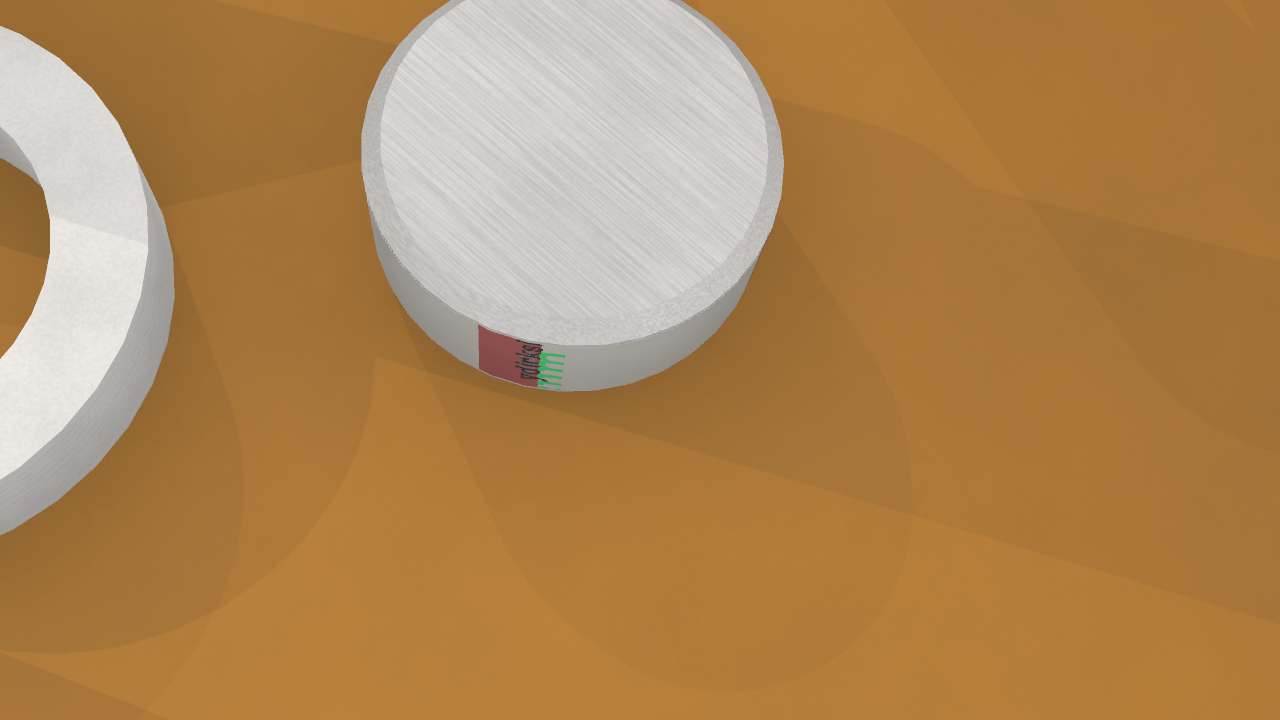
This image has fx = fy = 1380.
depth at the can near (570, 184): 27.1 centimeters
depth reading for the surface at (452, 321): 27.0 centimeters
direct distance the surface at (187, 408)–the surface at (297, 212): 4.9 centimeters
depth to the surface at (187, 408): 28.3 centimeters
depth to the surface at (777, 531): 28.7 centimeters
